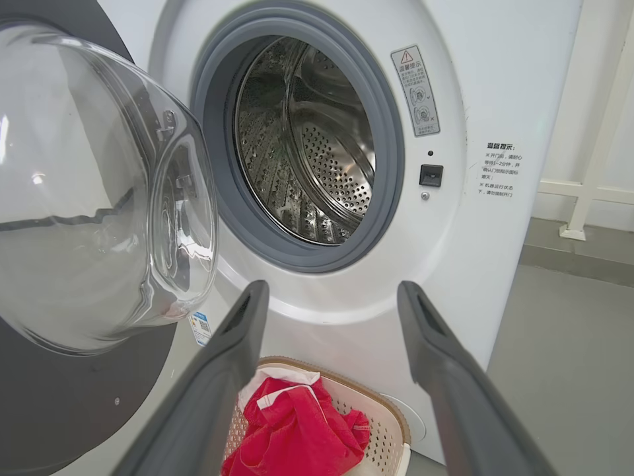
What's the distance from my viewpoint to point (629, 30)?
81.3 centimeters
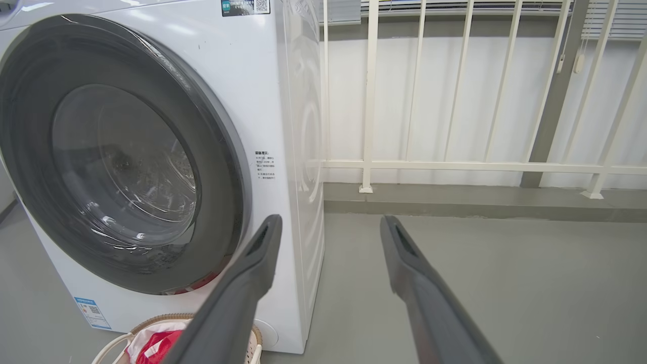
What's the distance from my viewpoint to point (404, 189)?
138.8 centimeters
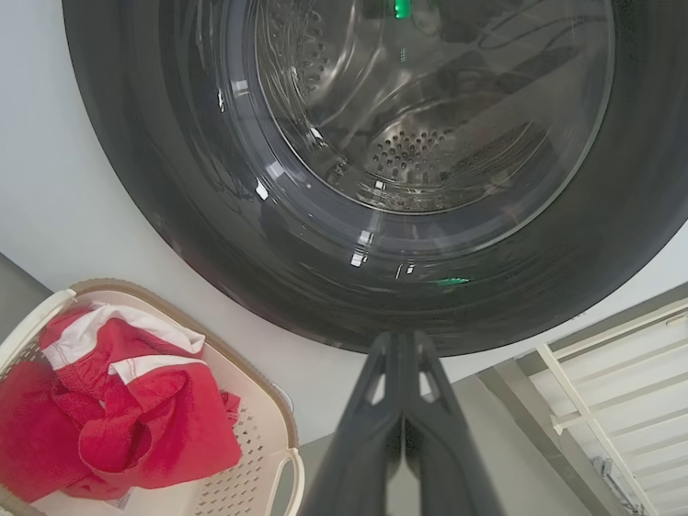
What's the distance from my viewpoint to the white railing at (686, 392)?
154.0 centimeters
